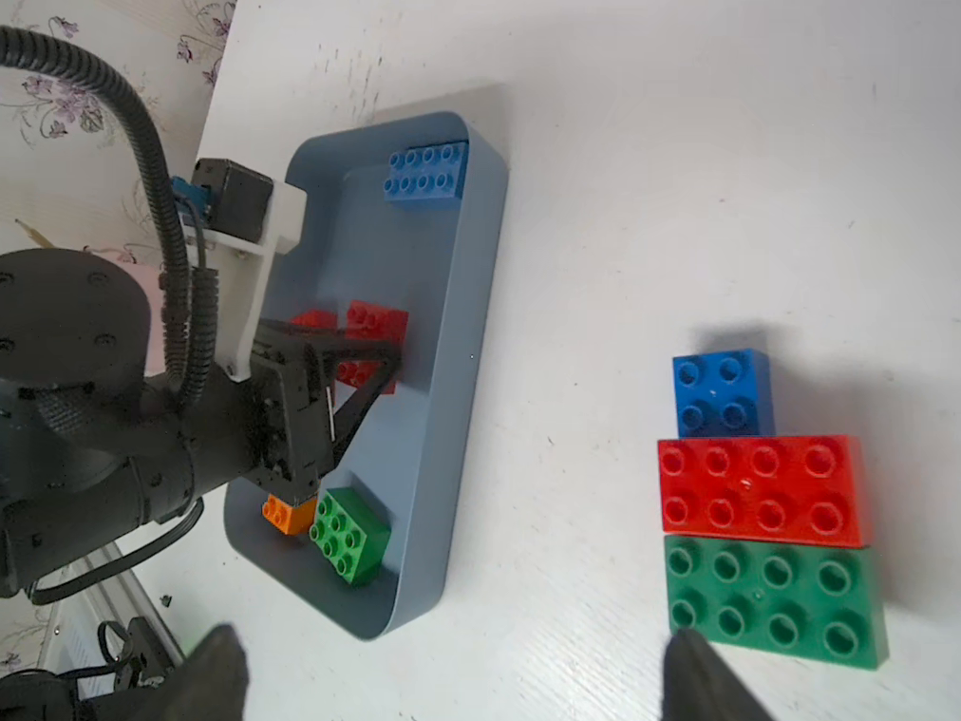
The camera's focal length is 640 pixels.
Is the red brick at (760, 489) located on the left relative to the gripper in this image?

no

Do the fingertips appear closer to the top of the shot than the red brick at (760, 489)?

no

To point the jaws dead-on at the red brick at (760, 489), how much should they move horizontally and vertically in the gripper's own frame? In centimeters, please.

10.7 to the right, then 6.3 down

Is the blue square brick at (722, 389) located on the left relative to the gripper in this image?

no

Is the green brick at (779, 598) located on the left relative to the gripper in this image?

no

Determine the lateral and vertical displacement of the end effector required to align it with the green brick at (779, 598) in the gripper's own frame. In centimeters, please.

10.9 to the right, then 8.7 down

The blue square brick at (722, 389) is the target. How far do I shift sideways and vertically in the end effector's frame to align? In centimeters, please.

10.7 to the right, then 5.3 down

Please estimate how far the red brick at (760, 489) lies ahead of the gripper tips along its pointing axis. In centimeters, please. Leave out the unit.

10.6

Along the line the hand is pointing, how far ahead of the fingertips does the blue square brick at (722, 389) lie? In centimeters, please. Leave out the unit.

14.6

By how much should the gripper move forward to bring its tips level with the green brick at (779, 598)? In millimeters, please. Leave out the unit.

84

